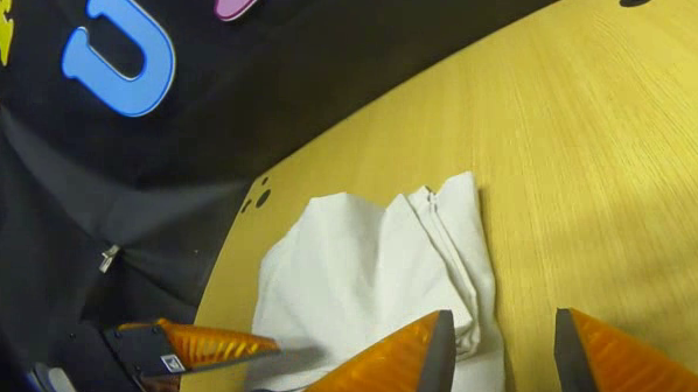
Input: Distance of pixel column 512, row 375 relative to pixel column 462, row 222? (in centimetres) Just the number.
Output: 15.2
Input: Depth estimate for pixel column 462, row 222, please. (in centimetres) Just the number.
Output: 31.0
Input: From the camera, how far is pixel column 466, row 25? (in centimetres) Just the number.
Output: 57.6
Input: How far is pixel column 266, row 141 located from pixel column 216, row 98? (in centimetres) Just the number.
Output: 17.7
